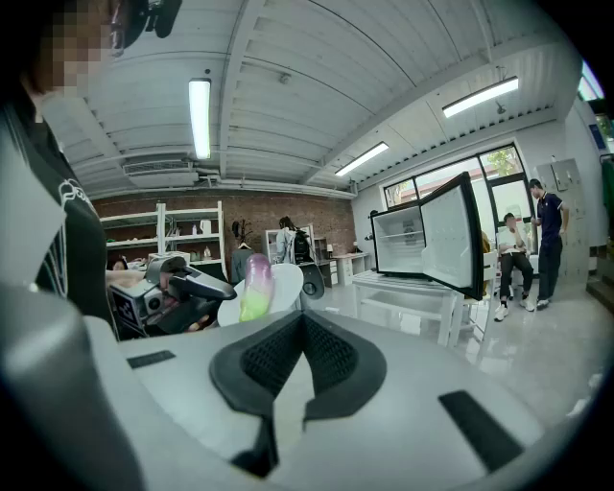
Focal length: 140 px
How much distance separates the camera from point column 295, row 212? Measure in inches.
Close to 147.3 inches.
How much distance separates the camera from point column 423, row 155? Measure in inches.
Close to 102.2 inches.
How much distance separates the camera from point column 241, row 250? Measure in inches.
Close to 98.8 inches.
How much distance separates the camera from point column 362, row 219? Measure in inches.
Close to 176.2 inches.
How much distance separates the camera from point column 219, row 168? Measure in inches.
Close to 100.7 inches.
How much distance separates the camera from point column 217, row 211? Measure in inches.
Close to 90.1 inches.
